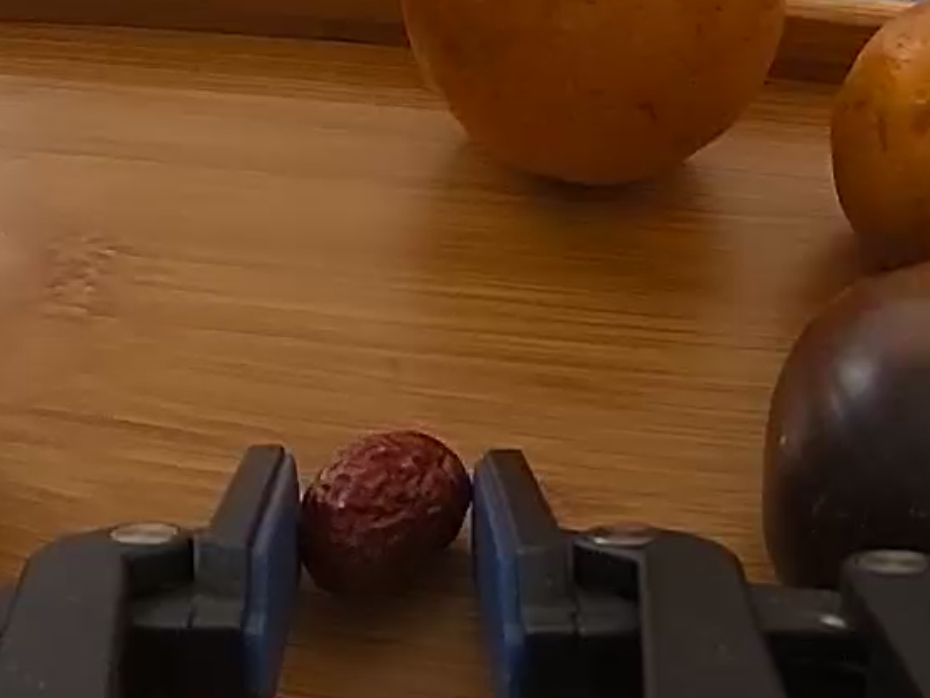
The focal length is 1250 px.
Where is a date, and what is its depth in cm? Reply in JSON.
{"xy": [386, 511], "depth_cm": 14.5}
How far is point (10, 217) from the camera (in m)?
0.224
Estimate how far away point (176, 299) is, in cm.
20.8
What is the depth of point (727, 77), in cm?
19.9
